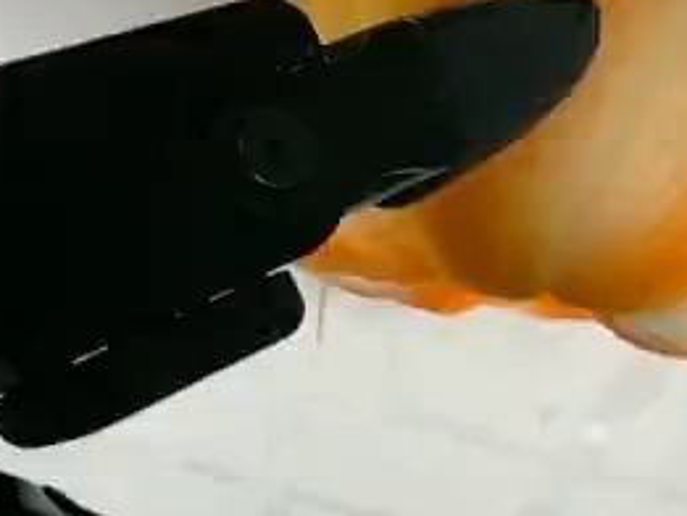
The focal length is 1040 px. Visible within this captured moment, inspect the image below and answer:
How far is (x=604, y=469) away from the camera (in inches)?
11.10

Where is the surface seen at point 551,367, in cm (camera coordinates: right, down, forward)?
(5.0, 2.6, 24.7)

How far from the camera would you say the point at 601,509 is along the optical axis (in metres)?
0.303

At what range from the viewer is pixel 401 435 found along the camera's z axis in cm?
29.7

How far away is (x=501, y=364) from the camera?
0.252m

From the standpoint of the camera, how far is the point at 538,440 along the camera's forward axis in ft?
0.911

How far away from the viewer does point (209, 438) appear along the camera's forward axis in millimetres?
330

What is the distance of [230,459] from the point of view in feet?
1.114

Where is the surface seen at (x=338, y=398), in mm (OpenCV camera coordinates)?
(-1, 39, 288)

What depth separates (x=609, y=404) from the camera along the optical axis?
25.3 cm

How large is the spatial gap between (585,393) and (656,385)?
1.9 cm

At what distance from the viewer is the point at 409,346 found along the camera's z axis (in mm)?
256

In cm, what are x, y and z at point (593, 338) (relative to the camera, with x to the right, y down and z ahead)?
(5.7, 1.8, 23.1)
